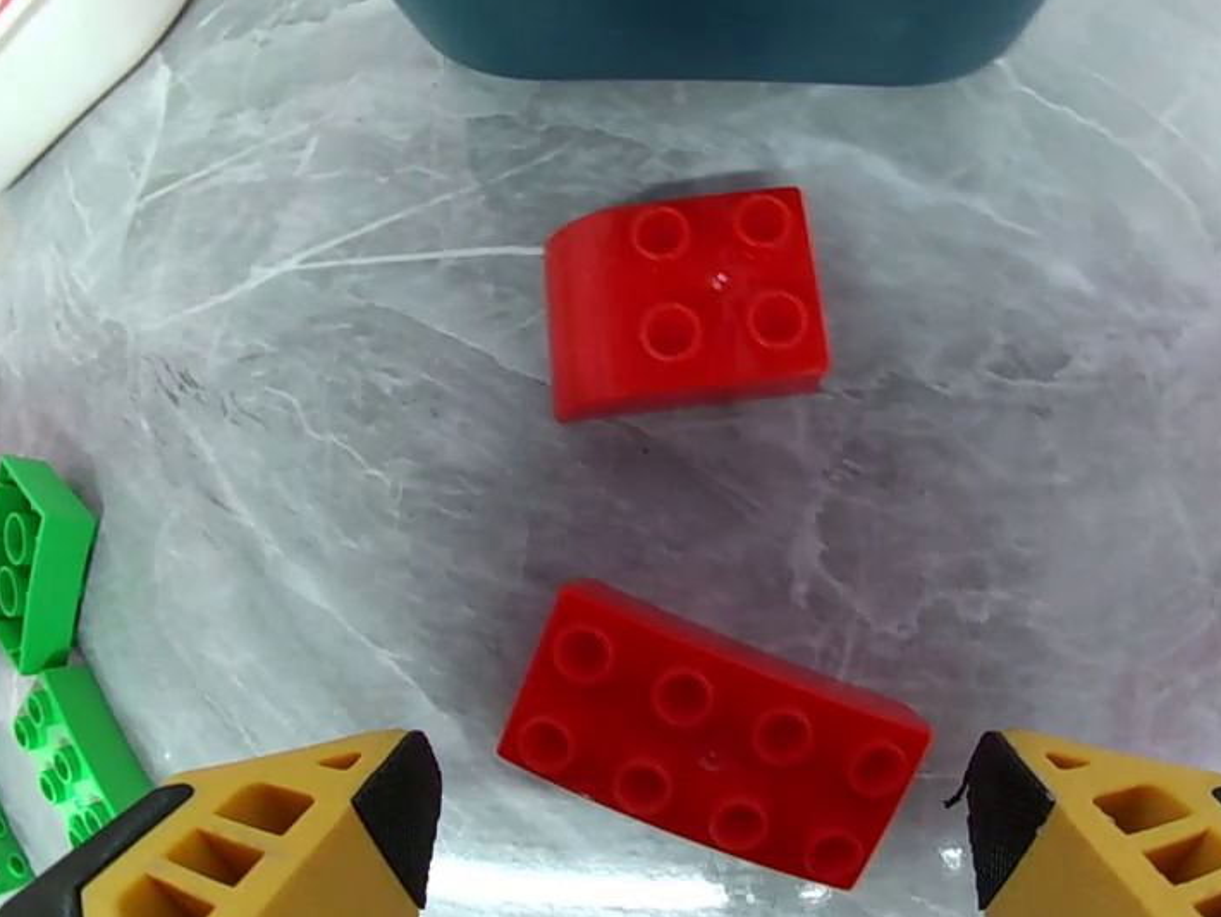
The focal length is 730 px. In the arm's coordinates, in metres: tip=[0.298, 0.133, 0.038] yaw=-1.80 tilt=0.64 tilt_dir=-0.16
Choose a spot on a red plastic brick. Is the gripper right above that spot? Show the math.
Red plastic brick: pixel (760, 759)
Spot straight below the gripper: (714, 753)
Offset right in the picture ≈ 0.006 m
Offset up in the picture ≈ -0.001 m
Picture right, in the arm's axes = (cos(yaw), sin(yaw)) = (cos(-1.80), sin(-1.80)) = (-0.227, -0.974)
Picture up, in the arm's axes = (-sin(yaw), cos(yaw)) = (0.974, -0.227)
Move = offset right × picture right + offset up × picture up = 0.006 × (-0.227, -0.974) + (-0.001) × (0.974, -0.227) = (-0.002, -0.006) m
Target = tip + move = (0.298, 0.133) + (-0.002, -0.006) = (0.296, 0.127) m
Distance to move = √((-0.002)² + (-0.006)²) = 0.006 m
Lined up (within 0.02 m)? 0.006 < 0.02, so yes
